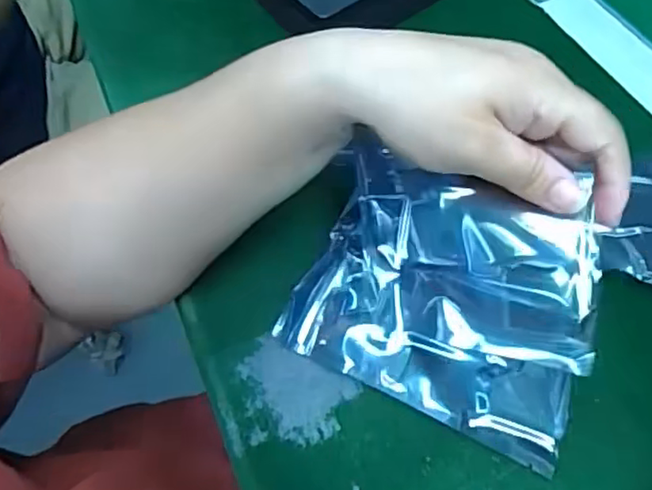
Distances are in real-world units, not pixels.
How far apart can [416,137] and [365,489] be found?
0.15m

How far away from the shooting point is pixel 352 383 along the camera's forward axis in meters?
0.30

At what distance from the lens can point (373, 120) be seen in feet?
0.77

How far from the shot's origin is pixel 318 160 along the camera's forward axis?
0.912 ft

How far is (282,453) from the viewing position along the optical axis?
289 millimetres

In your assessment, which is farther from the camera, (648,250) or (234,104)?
(648,250)

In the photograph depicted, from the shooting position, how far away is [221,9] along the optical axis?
462mm

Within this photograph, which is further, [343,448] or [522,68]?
[343,448]

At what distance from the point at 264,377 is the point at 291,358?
0.01 metres

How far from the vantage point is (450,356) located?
0.952ft

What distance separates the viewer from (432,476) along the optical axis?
0.27 meters

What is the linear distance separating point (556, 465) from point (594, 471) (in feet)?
0.05

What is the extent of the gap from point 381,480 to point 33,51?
748mm

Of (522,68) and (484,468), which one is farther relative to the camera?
(484,468)

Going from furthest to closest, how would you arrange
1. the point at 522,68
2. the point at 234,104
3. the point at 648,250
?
the point at 648,250 → the point at 234,104 → the point at 522,68

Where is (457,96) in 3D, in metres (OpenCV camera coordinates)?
(0.048, -0.055, 0.218)

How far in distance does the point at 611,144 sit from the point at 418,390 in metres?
0.14

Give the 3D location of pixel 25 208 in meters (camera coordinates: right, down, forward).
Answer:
(-0.138, -0.018, 0.308)

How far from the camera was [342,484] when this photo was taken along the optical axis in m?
0.28

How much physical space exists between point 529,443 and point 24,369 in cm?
23.5

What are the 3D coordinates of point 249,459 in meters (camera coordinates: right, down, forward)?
(-0.032, 0.094, 0.290)

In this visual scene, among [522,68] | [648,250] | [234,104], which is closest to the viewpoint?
[522,68]

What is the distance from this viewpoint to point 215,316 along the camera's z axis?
1.075 ft
